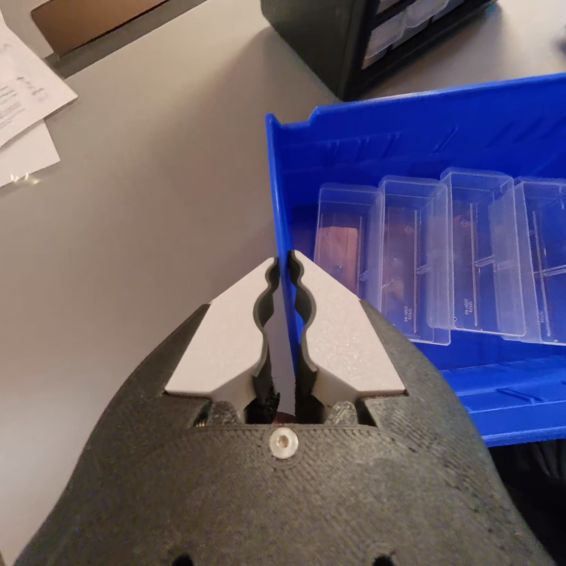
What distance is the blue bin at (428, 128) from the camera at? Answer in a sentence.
The camera depth at the blue bin at (428, 128) is 175 mm.
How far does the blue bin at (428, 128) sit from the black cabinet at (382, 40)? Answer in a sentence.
Going straight from the black cabinet at (382, 40) to the blue bin at (428, 128) covers 134 mm.
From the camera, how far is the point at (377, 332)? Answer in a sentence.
The camera sees the point at (377, 332) at a depth of 82 mm.
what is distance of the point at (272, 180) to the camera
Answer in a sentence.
The distance from the camera to the point at (272, 180) is 147 mm.
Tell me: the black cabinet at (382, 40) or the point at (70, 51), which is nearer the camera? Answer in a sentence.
Comparing the black cabinet at (382, 40) with the point at (70, 51), the nearer to the camera is the black cabinet at (382, 40).
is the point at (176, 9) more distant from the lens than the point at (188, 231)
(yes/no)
yes
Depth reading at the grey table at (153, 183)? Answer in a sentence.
The camera sees the grey table at (153, 183) at a depth of 264 mm.
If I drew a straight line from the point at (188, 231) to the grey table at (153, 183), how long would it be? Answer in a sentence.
The straight-line distance between the point at (188, 231) and the grey table at (153, 183) is 71 mm.
